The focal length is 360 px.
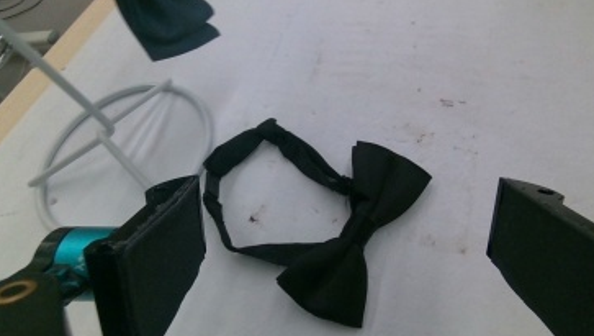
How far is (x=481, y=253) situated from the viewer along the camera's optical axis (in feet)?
0.588

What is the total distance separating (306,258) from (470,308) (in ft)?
0.274

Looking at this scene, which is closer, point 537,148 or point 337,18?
point 537,148

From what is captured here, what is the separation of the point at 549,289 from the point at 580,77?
0.211 m

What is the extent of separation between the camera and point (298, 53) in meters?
0.286

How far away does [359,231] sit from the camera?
18.3 centimetres

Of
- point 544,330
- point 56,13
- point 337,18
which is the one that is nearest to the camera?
point 544,330

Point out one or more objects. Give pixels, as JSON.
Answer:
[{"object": "black bow tie", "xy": [341, 240]}]

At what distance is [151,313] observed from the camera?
0.220ft

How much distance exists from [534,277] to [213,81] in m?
0.263

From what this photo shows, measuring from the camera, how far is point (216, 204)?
222mm

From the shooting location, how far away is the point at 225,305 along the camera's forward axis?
195 millimetres

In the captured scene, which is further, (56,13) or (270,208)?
(56,13)

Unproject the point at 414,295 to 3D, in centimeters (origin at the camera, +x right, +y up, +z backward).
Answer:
(6.0, -6.5, -17.6)

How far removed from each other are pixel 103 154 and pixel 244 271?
0.153m

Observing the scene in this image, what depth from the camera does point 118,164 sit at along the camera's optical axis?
26.6 centimetres

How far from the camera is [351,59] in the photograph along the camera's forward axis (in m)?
0.270

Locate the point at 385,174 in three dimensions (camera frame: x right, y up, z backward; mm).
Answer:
(49, -4, -197)
